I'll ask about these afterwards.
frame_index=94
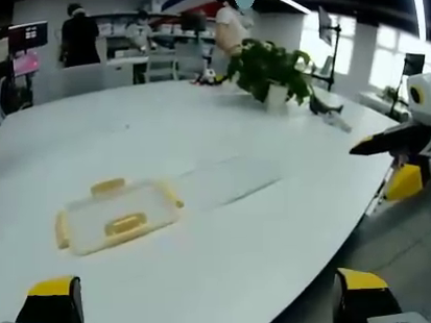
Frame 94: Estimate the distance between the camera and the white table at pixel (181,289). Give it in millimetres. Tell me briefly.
Estimated at 222 mm.
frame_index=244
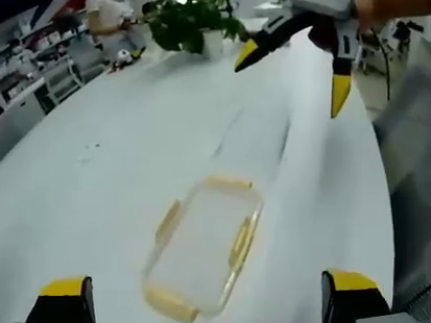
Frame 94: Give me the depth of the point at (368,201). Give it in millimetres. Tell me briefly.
About 402 mm from the camera.
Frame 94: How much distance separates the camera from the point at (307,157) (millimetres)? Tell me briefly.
544 mm or so.
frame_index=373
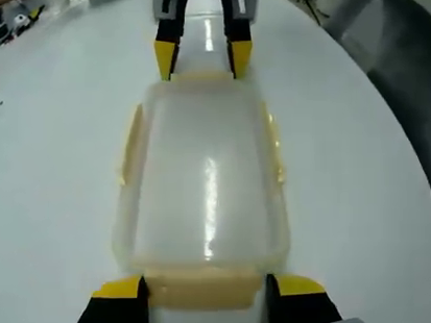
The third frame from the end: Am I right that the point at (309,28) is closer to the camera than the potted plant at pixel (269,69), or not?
nope
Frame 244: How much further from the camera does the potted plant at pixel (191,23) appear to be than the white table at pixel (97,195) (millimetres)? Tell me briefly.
The gap is 307 mm.
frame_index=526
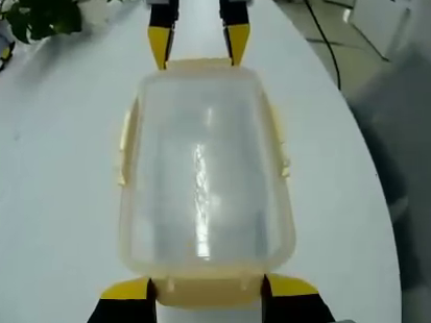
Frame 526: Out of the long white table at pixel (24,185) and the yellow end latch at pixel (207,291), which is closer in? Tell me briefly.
The yellow end latch, by the look of it.
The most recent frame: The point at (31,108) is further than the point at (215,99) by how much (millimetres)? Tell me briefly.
I'd say 105 mm.
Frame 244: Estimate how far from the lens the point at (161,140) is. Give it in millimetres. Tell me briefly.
I'd say 437 mm.
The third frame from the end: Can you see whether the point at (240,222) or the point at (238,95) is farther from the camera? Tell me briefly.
It would be the point at (238,95).
